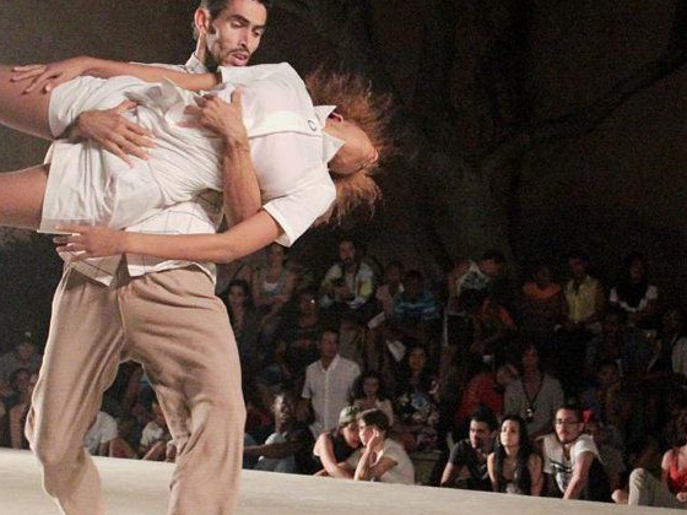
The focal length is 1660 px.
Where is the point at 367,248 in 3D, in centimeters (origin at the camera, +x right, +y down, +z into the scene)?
(13, -5, 932)

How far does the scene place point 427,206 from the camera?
9423 millimetres

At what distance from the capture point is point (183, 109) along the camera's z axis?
113 inches

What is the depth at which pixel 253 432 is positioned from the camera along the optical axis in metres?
7.41

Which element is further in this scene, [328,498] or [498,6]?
[498,6]

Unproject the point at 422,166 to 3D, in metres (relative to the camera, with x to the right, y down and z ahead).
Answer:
(0.42, -0.49, 8.88)

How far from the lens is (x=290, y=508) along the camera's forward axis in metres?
5.01

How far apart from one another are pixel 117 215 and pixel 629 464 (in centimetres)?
406

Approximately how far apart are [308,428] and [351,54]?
2.55m

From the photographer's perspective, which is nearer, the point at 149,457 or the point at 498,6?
the point at 149,457

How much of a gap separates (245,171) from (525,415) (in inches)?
160

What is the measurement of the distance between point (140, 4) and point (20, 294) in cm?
194

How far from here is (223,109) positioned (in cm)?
281

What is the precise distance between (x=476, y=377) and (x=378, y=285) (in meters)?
1.01

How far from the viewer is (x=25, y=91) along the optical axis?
2962 millimetres

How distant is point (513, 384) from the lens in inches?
268

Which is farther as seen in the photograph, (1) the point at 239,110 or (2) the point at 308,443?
(2) the point at 308,443

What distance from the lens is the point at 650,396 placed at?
6641mm

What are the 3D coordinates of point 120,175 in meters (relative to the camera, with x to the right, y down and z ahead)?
(-0.38, -0.14, 2.82)

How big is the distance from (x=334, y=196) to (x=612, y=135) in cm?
644

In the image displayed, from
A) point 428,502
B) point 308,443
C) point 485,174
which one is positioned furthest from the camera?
point 485,174

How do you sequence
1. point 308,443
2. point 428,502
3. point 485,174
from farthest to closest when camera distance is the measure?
point 485,174, point 308,443, point 428,502

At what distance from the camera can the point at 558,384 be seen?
6.75 meters
